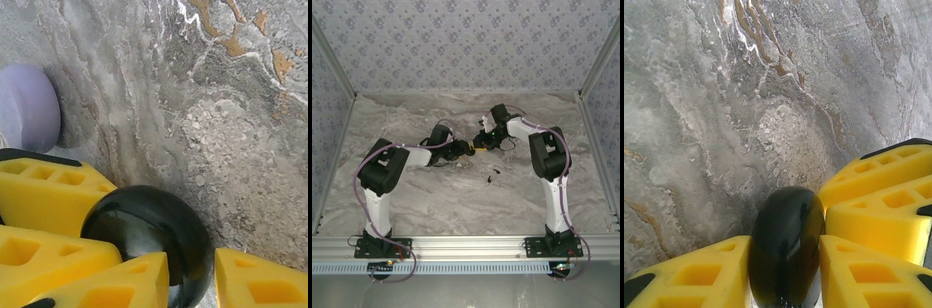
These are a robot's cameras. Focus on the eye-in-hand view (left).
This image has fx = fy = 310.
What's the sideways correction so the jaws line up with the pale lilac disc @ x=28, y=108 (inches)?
About 3.1 in left, I think.
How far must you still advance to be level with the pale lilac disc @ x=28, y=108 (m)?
That'd be 0.072 m.
